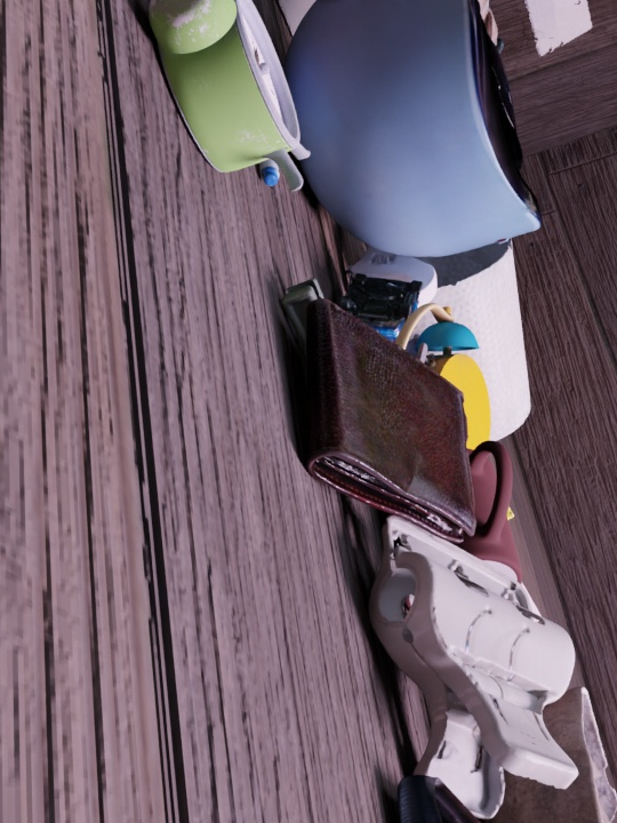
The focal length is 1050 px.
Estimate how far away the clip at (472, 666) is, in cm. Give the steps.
Opposite edges: (398, 517), (486, 819)
Real span ≈ 16.3 cm
Span in pixels = √((486 - 398)² + (819 - 517)²) = 315 px
Depth = focal length × real span / span in pixels = 1050 × 16.3 / 315 = 54.3 cm
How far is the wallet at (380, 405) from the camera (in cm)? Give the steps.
Opposite edges: (311, 303), (470, 537)
Real span ≈ 15.0 cm
Span in pixels = √((470 - 311)² + (537 - 303)²) = 283 px
Depth = focal length × real span / span in pixels = 1050 × 15.0 / 283 = 55.7 cm
